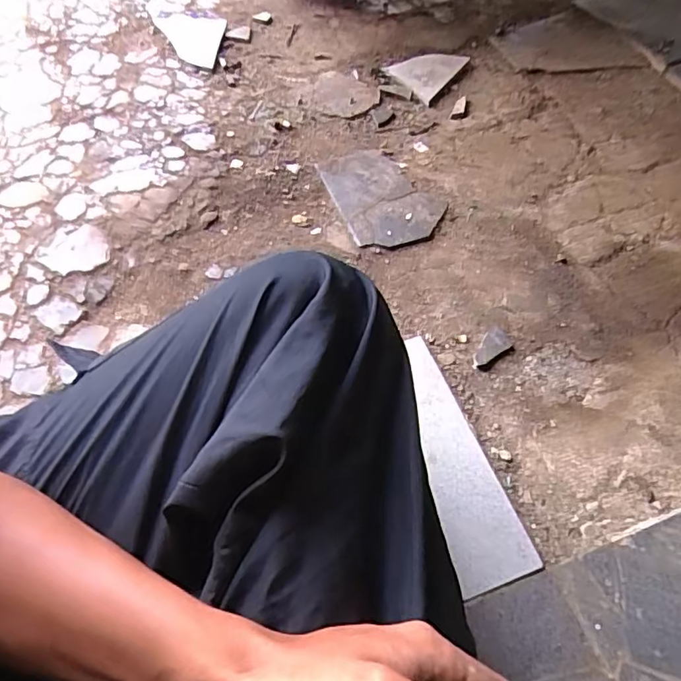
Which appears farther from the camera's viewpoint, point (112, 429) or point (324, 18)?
point (324, 18)

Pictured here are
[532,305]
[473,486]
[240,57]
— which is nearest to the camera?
[473,486]

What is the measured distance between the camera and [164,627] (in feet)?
0.781

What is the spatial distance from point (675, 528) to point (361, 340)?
0.364 meters

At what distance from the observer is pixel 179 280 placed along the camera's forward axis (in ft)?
2.220

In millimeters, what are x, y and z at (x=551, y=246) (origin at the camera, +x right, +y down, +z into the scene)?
(267, -119, 670)

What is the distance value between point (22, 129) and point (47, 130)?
43mm

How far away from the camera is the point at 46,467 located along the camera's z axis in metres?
0.333

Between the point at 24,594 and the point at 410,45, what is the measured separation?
965 mm

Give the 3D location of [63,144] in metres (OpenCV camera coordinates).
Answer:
(-0.424, -0.299, 0.812)

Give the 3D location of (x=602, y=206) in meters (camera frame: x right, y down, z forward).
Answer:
(0.345, -0.176, 0.699)

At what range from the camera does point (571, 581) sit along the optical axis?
1.503 feet

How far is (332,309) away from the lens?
0.320 meters

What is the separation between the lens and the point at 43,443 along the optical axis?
0.350 meters

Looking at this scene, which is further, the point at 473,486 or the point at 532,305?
the point at 532,305

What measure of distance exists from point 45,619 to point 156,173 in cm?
64.4

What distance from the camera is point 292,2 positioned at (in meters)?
0.990

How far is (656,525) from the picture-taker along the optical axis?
47.9 cm

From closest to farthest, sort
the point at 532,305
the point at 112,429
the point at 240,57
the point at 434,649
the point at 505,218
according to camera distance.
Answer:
the point at 434,649 < the point at 112,429 < the point at 532,305 < the point at 505,218 < the point at 240,57

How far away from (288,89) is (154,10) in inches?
14.38

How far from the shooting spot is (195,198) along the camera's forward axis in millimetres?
745

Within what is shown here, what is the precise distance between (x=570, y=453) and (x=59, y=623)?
456mm

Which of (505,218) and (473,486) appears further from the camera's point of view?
(505,218)
